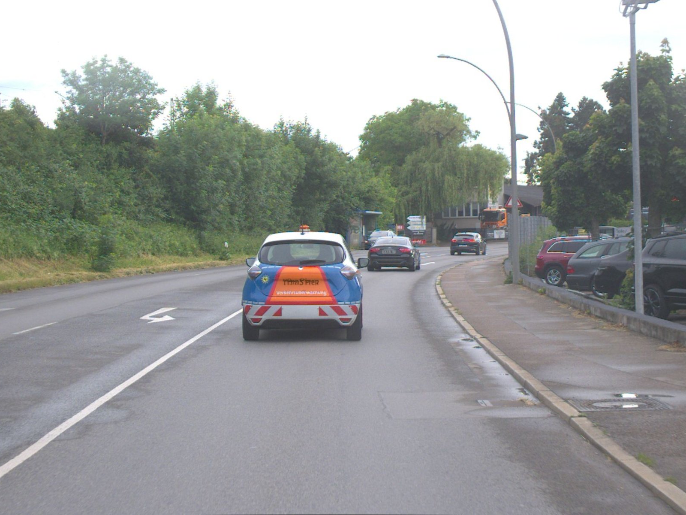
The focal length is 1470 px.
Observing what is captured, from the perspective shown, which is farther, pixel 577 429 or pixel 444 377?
pixel 444 377

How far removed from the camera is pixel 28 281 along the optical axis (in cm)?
3697

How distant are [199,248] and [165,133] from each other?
17.7ft

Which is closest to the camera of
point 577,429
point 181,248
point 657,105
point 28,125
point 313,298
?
point 577,429

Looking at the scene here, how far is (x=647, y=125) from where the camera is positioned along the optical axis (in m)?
28.1

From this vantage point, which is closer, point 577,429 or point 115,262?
point 577,429

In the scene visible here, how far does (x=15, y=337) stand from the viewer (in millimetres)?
20334

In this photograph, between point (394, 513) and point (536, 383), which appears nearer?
point (394, 513)

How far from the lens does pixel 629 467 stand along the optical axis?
9.44 metres

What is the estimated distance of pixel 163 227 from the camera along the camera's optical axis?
208ft

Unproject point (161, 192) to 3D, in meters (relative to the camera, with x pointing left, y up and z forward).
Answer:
(8.09, 2.86, 65.52)

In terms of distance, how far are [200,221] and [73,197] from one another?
19.7 m

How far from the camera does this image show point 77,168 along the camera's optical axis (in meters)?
55.2

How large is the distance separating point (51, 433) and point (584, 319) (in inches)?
533

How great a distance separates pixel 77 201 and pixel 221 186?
783 inches

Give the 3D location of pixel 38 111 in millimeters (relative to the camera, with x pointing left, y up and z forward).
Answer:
(11456, 5455, 55161)

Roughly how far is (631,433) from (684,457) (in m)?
0.96

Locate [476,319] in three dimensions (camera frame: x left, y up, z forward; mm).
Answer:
(-2228, -1022, 24499)

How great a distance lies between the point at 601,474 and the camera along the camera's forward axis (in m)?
9.31

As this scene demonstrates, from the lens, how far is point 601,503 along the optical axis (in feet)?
27.0

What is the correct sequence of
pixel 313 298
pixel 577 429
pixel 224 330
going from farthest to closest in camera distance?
pixel 224 330 → pixel 313 298 → pixel 577 429

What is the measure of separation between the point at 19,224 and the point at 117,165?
19.3m

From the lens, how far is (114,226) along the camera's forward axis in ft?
183
